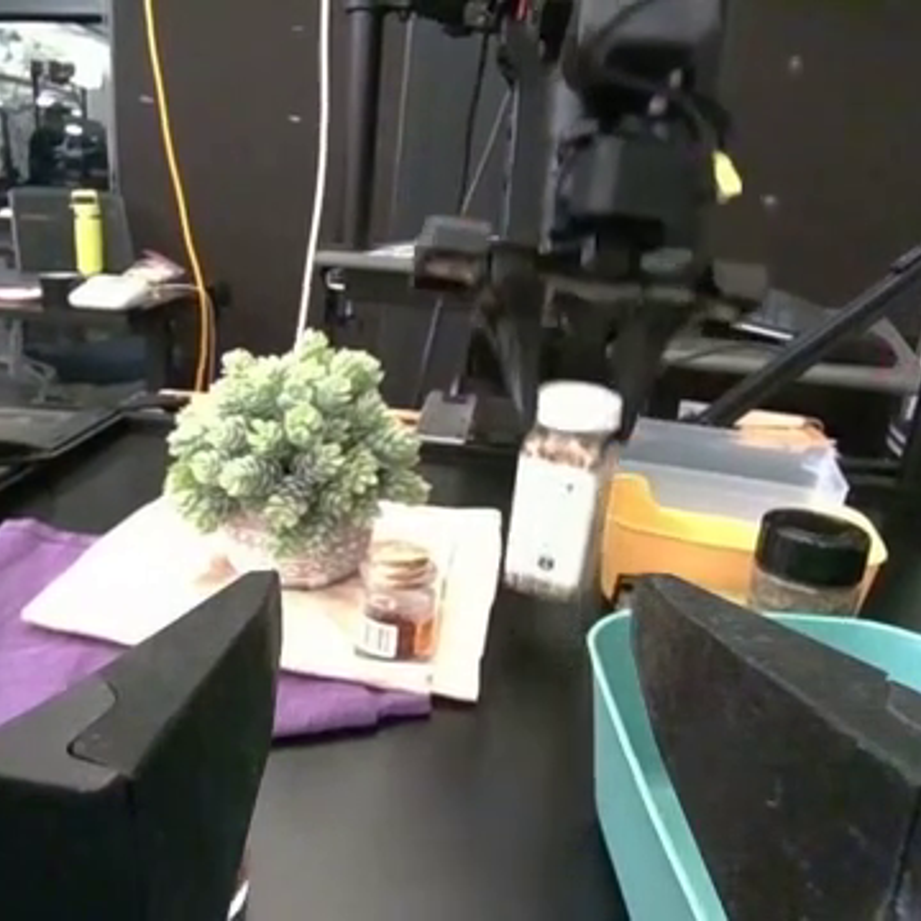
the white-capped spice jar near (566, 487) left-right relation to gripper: Right
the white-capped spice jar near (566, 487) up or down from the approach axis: Down
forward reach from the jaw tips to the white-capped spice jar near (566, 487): 297 mm
